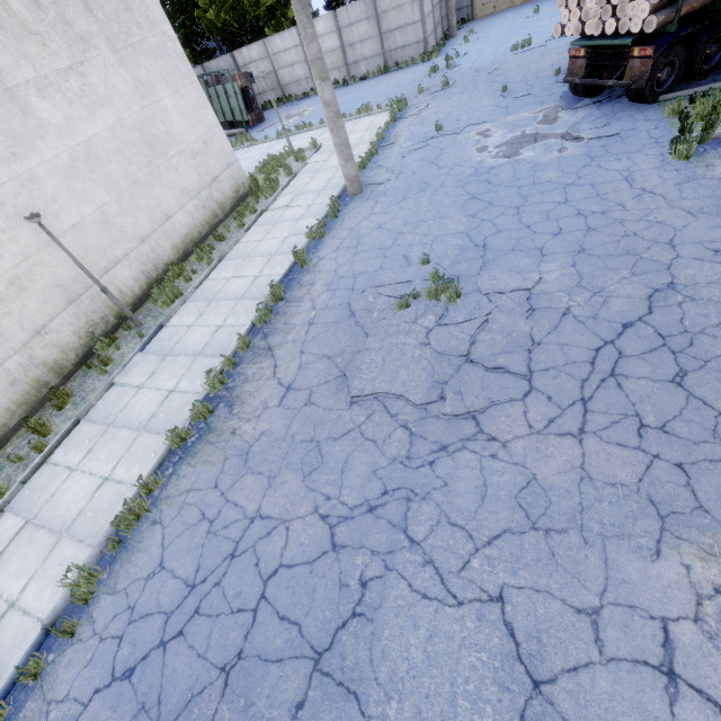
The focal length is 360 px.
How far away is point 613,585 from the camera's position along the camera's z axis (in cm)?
360

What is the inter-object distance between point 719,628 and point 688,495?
122 centimetres

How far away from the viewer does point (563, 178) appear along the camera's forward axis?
888 cm

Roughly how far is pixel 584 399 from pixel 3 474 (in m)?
11.0

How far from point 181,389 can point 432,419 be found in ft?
17.7

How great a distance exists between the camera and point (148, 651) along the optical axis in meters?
4.44

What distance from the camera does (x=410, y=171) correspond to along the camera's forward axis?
39.0 feet

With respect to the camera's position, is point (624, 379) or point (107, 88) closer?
point (624, 379)

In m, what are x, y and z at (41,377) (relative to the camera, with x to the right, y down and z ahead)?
(-7.78, 0.43, 8.78)

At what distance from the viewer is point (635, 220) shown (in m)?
7.10

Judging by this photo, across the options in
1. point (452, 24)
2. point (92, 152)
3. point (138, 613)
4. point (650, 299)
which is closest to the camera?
point (138, 613)

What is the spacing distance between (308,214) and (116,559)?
34.1 ft

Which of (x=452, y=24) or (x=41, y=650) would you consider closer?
(x=41, y=650)

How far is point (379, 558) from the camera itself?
14.4 feet

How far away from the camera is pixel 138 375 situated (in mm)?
8484

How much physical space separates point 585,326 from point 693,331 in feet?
4.35

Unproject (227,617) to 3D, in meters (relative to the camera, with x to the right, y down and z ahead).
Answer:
(-1.64, 3.16, 4.43)

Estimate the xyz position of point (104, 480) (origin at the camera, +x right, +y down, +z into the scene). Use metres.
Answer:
(-4.68, 2.19, 6.59)

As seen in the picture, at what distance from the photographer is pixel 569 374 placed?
528 cm

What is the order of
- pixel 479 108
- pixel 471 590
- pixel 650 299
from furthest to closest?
pixel 479 108
pixel 650 299
pixel 471 590

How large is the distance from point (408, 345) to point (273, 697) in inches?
200

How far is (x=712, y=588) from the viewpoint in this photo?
338 cm

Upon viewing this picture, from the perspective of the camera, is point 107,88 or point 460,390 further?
point 107,88
